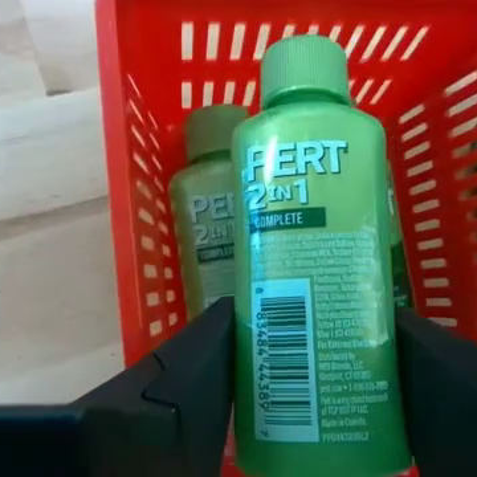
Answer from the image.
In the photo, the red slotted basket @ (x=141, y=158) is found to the left of the gripper.
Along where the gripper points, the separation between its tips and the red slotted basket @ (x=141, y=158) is thirteen millimetres.
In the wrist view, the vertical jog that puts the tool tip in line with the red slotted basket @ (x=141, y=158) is thirty-eight millimetres up.
